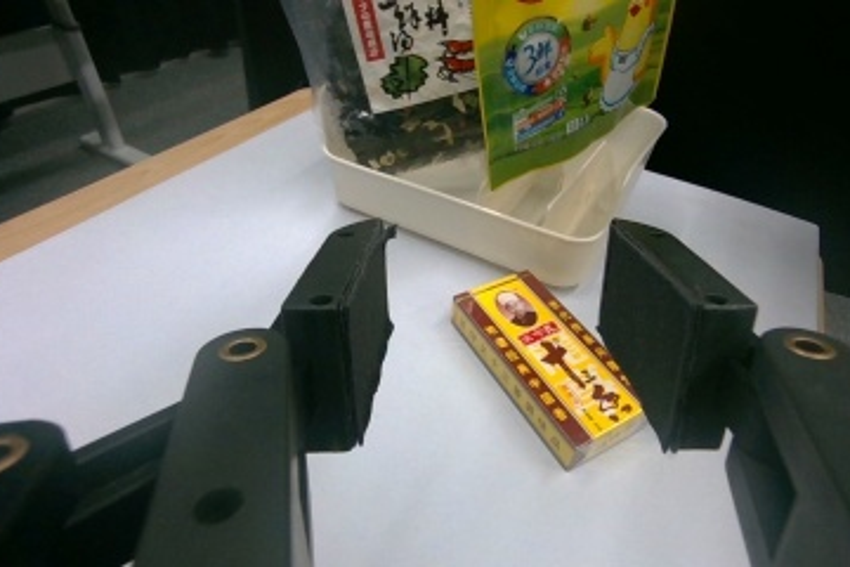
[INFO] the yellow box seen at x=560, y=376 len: 4.7 inches
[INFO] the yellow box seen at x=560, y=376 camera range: 11.0 inches
